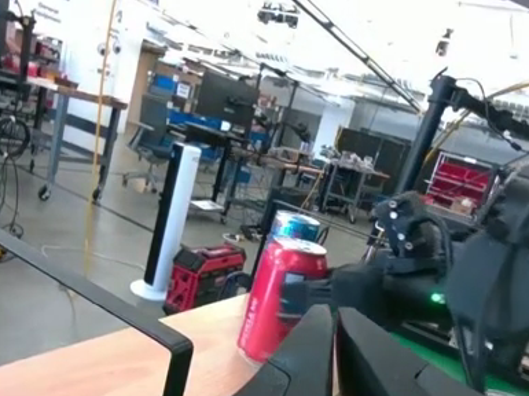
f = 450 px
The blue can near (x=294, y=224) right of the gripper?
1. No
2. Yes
1. No
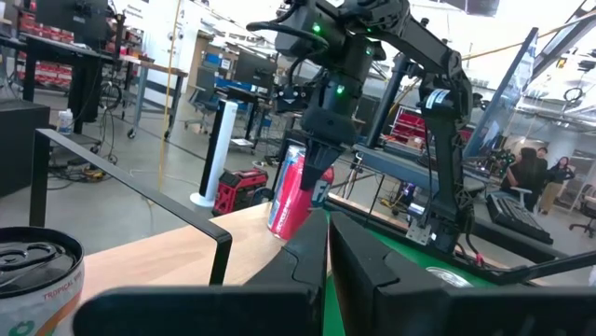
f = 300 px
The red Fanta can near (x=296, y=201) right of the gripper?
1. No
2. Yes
1. No
